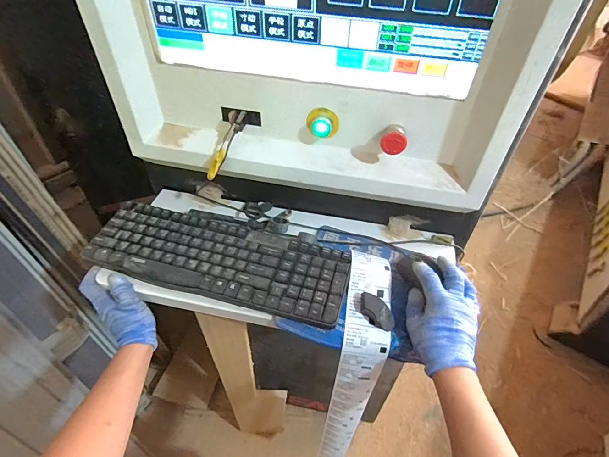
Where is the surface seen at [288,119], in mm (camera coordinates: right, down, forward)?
(-22, -159, 507)

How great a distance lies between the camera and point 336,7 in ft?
1.313

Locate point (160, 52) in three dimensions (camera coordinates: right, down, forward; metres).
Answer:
(-0.199, -0.244, 0.486)

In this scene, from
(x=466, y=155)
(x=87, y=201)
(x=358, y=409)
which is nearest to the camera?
(x=466, y=155)

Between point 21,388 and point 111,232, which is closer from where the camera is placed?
point 111,232

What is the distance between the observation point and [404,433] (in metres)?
1.395

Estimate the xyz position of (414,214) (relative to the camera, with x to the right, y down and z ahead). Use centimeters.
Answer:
(18.9, -2.5, 58.8)

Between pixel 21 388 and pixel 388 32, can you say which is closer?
pixel 388 32

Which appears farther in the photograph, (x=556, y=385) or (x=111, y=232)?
(x=556, y=385)

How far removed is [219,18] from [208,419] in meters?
1.507

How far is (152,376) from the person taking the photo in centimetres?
156.4

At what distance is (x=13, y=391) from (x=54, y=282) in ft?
1.565

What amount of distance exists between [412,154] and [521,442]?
1.467m

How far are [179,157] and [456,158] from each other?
0.430 metres

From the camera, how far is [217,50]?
46.9cm

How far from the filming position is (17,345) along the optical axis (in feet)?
2.568

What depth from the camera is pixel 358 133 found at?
0.500 m

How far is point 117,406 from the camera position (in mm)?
435

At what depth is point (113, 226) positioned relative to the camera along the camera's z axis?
575mm

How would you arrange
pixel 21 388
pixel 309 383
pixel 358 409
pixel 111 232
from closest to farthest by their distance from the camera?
pixel 111 232, pixel 358 409, pixel 21 388, pixel 309 383

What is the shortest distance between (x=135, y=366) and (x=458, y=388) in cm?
41.7

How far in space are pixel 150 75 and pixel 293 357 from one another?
890mm

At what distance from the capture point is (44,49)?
130.9 cm
